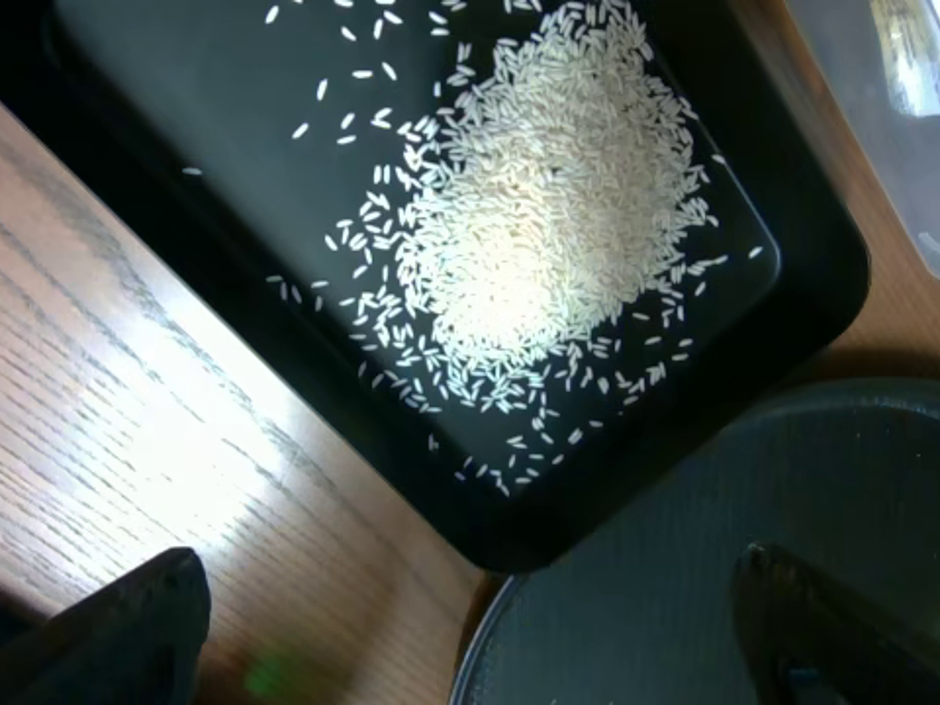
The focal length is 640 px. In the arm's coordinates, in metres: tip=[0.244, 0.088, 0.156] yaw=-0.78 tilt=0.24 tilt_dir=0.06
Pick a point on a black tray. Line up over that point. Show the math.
Black tray: at (151, 85)
Going straight down, the gripper lands at: (406, 323)
Gap right in the image ≈ -0.086 m
Gap up in the image ≈ 0.087 m
Image right, in the arm's axes = (cos(yaw), sin(yaw)) = (cos(-0.78), sin(-0.78)) = (0.711, -0.703)
Image up, in the arm's axes = (-sin(yaw), cos(yaw)) = (0.703, 0.711)
Move = gap right · image right + gap up · image up = -0.086 · (0.711, -0.703) + 0.087 · (0.703, 0.711) = (0.000, 0.122) m
New position = tip + move = (0.244, 0.088) + (0.000, 0.122) = (0.244, 0.210) m
Length of the move = √(0.000² + 0.122²) = 0.122 m
Already lined up (within 0.02 m)? 0.122 ≥ 0.02, so no
